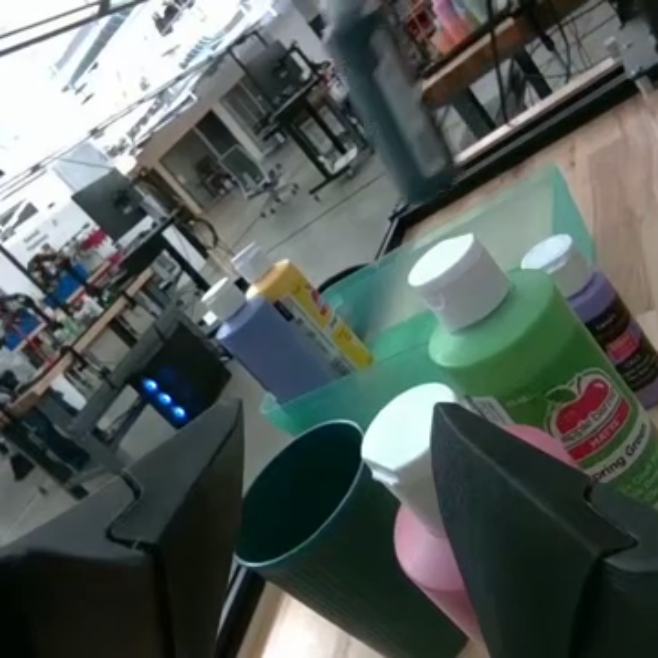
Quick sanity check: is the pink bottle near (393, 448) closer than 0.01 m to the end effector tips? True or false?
false

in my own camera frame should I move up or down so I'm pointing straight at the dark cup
down

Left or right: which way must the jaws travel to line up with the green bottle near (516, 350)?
right

